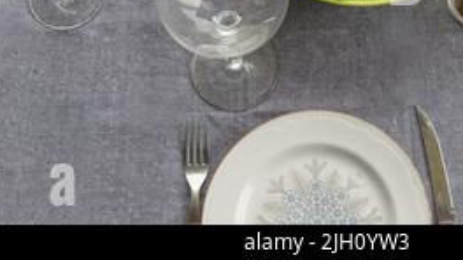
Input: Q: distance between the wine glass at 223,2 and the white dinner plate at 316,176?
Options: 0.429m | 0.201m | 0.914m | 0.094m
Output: 0.201m
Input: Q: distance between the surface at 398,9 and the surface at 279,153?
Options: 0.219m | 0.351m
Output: 0.219m
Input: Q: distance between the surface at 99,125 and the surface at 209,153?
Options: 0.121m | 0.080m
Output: 0.121m
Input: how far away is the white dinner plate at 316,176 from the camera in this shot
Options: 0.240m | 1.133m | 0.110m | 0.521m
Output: 1.133m
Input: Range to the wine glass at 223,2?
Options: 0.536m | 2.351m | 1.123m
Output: 1.123m
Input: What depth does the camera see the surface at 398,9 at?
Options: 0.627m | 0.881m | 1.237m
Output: 1.237m
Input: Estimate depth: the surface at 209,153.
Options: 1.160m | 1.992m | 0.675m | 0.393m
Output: 1.160m
